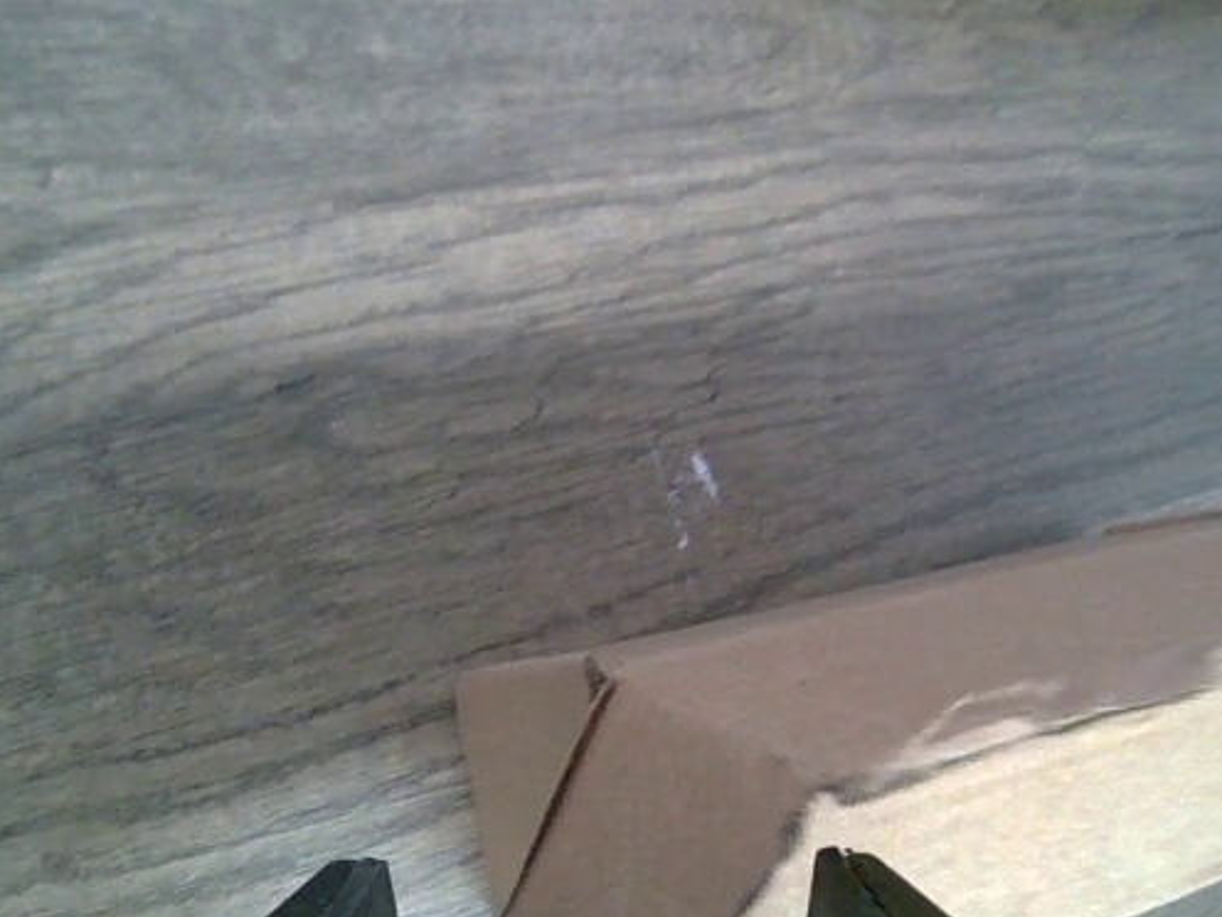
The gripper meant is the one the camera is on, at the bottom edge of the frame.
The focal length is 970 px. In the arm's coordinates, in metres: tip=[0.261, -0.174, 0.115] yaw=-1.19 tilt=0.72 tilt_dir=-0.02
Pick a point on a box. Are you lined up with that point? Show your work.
Box: at (1068, 836)
Spot straight below the gripper: (530, 882)
Gap right in the image ≈ 0.072 m
Gap up in the image ≈ 0.003 m
Image right, in the arm's axes = (cos(yaw), sin(yaw)) = (cos(-1.19), sin(-1.19)) = (0.372, -0.928)
Image up, in the arm's axes = (-sin(yaw), cos(yaw)) = (0.928, 0.372)
Move = gap right · image right + gap up · image up = 0.072 · (0.372, -0.928) + 0.003 · (0.928, 0.372) = (0.030, -0.066) m
New position = tip + move = (0.261, -0.174) + (0.030, -0.066) = (0.291, -0.240) m
Length of the move = √(0.030² + (-0.066)²) = 0.072 m
Lined up (within 0.02 m)? 0.072 ≥ 0.02, so no
